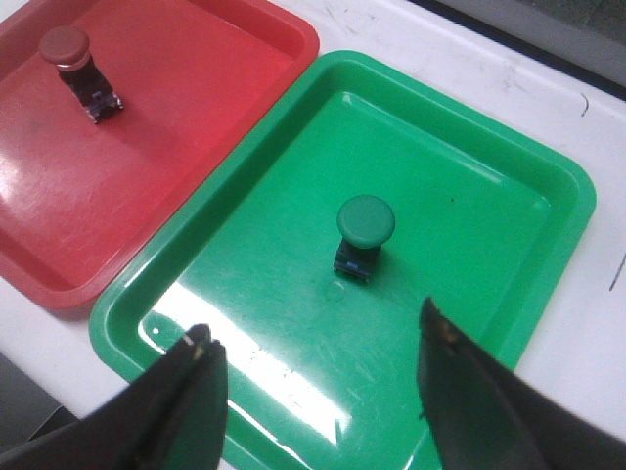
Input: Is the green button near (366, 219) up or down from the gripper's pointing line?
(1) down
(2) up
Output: 1
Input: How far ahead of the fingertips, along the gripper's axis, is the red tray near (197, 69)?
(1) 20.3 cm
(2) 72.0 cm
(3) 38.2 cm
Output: 3
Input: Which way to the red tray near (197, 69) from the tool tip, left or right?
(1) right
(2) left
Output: 2
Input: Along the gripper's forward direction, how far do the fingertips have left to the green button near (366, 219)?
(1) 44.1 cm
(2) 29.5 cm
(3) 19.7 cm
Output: 3
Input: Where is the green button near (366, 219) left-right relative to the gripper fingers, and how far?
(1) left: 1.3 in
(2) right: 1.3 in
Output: 2
